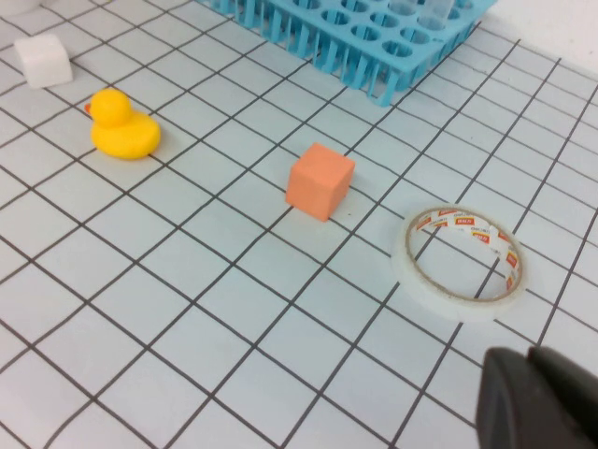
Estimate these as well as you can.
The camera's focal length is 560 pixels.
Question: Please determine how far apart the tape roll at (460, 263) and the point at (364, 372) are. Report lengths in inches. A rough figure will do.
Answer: Around 5 in, point to point.

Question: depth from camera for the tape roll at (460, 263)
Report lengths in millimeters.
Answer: It's roughly 420 mm from the lens.

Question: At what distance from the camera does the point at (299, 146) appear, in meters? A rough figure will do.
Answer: It's 0.47 m away.

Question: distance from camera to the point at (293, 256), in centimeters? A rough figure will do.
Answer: Approximately 40 cm.

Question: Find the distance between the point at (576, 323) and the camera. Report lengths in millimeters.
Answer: 403 mm.

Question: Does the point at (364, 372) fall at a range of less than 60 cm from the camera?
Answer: Yes.

